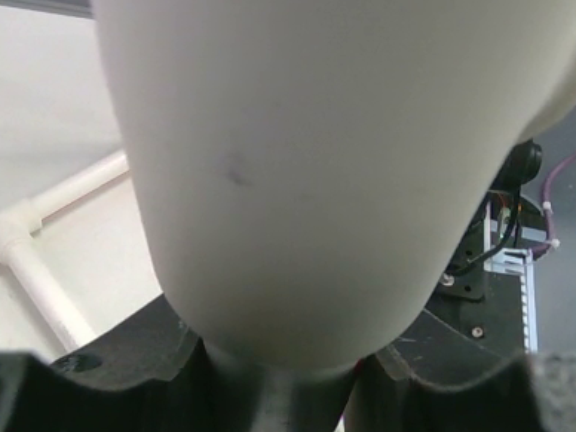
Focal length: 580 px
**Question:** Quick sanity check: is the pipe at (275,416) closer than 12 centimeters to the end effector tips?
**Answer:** Yes.

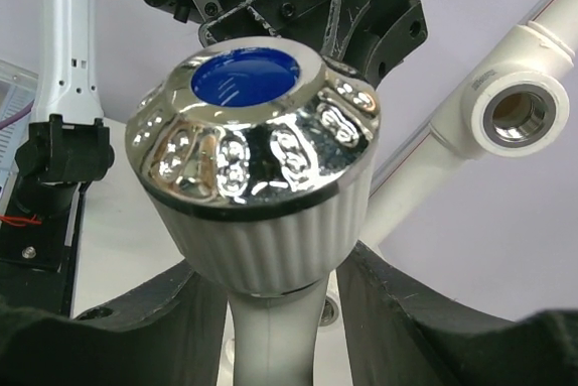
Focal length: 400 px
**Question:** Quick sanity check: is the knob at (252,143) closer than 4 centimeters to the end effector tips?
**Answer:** No.

